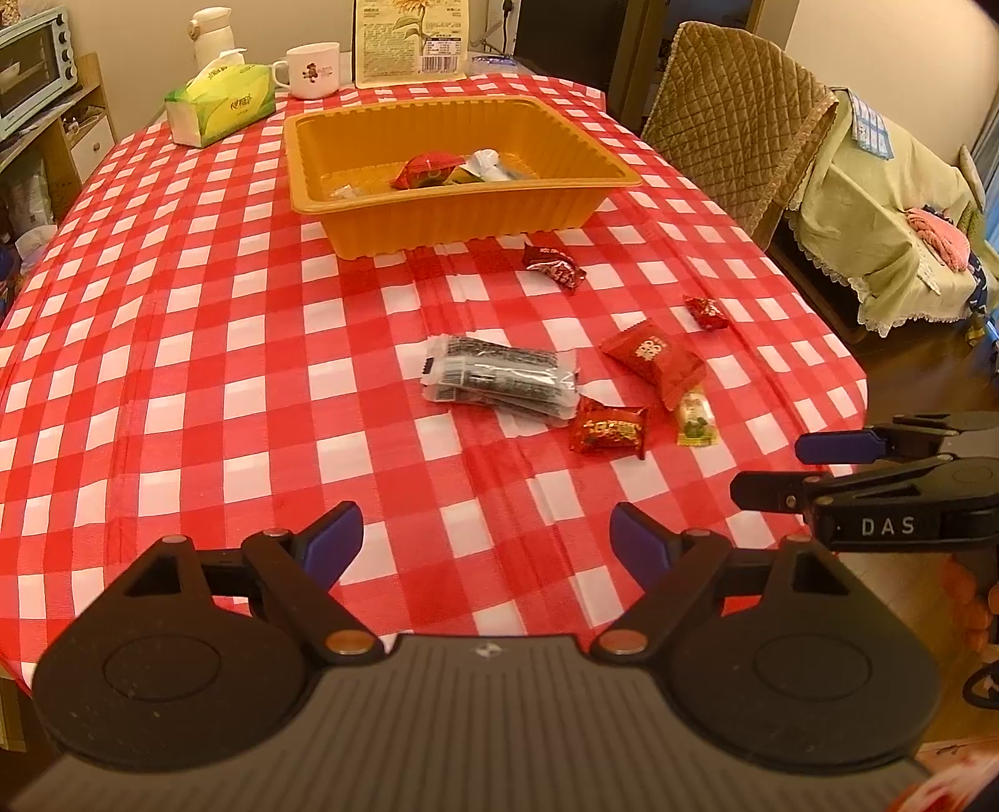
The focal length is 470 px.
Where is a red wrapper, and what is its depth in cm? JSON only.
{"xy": [553, 263], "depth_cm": 33.5}
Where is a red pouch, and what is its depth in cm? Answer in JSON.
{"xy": [598, 426], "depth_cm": 25.4}
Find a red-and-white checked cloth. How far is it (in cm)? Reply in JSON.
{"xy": [203, 376], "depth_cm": 26.4}
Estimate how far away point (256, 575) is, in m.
0.079
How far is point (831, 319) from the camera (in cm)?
160.4
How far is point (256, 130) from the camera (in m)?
0.500
